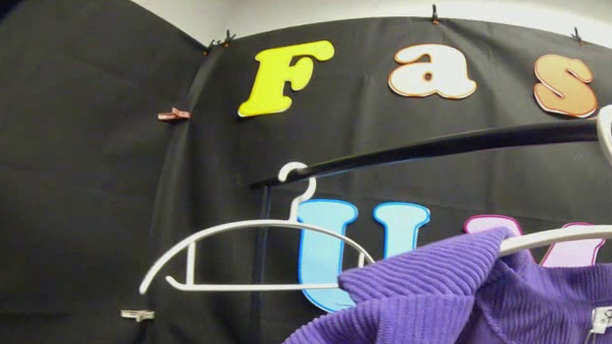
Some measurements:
From the viewpoint of this photo, the black rail located at <479, 143> is 0.21 meters away.
The real-world distance between the surface at <205, 303> and the black rail located at <479, 143> is approximately 0.85 meters.
Seen from the camera, the surface at <136, 323> lies at a depth of 0.78 meters.
The direct distance between the surface at <486, 246> and the surface at <351, 92> works out to 0.74 meters.
The distance separating the surface at <286, 325> and the surface at <556, 241> is roughly 0.69 meters.
From where the picture was taken, the surface at <219, 193> is about 0.87 meters away.
